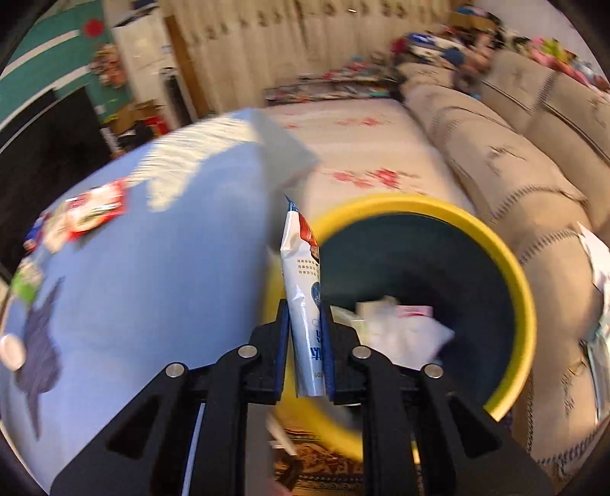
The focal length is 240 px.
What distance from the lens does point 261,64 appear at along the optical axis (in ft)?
6.360

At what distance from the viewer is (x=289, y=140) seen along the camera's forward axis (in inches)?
13.18

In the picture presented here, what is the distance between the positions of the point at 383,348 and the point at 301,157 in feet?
1.001

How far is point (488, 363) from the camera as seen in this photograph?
0.143 metres

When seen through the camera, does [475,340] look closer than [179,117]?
Yes

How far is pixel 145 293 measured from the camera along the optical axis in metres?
0.142

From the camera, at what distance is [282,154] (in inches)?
13.06

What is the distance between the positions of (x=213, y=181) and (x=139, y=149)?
8.71 inches

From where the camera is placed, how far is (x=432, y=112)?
1036mm

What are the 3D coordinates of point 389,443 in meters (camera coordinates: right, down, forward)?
(0.020, 0.046, 0.039)

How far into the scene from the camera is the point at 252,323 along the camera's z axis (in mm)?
139

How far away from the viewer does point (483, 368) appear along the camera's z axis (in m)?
0.147

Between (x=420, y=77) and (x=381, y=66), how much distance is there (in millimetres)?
820

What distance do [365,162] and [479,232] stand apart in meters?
1.028

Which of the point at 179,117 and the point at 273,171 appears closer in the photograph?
the point at 273,171

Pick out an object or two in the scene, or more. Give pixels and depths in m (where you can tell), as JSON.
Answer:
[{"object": "yellow-rimmed dark trash bin", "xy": [522, 289]}, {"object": "white squeezed toothpaste tube", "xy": [302, 289], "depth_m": 0.110}]

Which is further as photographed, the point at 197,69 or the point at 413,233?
the point at 197,69

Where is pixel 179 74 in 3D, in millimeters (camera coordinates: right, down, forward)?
(-1237, -1764, 1615)
